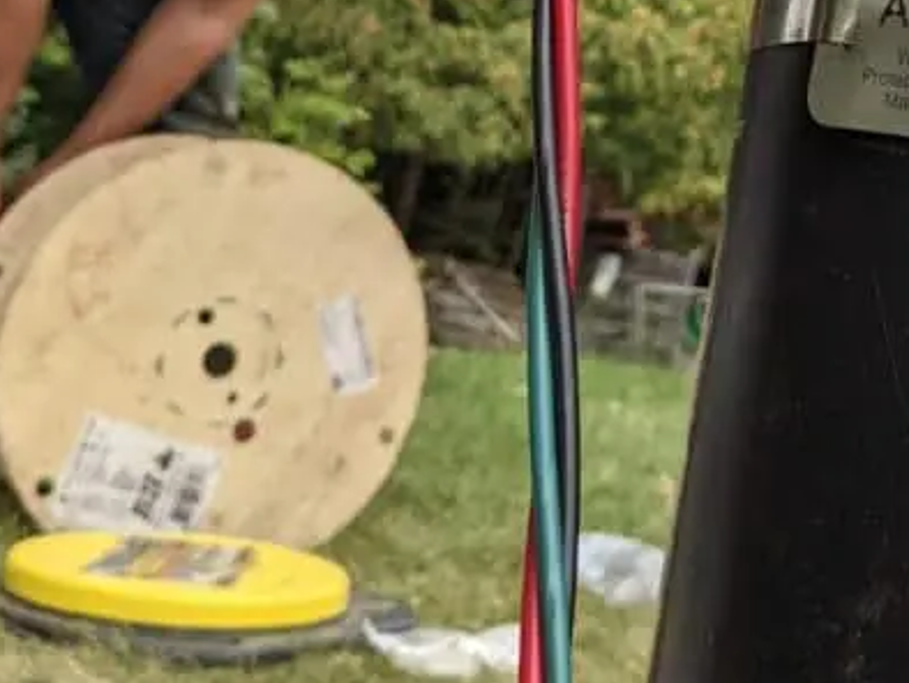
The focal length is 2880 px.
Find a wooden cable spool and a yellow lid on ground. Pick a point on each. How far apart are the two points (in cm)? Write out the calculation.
Wooden cable spool: pixel (194, 344), depth ≈ 313.0 cm
Yellow lid on ground: pixel (174, 580), depth ≈ 262.9 cm
Difference in the image plane ≈ 16.7 cm
Depth difference = 313.0 - 262.9 = 50.1 cm
Distance = √(difference in the image plane² + depth difference²) = √(16.7² + 50.1²) = 52.8 cm
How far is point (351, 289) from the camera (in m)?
3.223
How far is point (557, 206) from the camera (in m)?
1.633
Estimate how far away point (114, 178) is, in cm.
309.9
